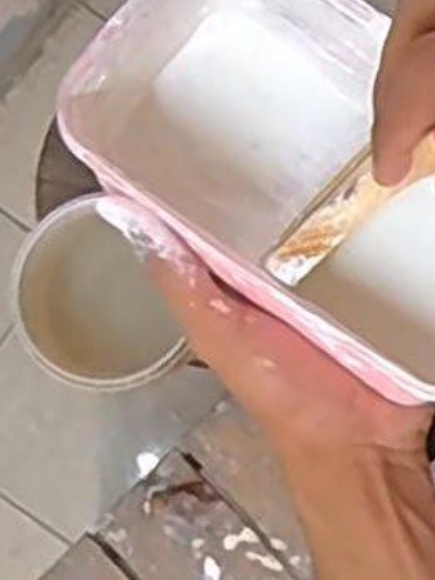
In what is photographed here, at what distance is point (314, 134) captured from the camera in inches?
18.47

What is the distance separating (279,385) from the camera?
0.43 metres

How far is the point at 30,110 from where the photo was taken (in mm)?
1594

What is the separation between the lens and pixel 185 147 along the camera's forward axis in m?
0.47

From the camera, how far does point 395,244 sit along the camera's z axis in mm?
424

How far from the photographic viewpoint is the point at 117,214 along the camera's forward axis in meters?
0.43

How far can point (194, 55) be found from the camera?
1.546ft

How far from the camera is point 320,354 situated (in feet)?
1.40

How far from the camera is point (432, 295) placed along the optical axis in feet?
1.38
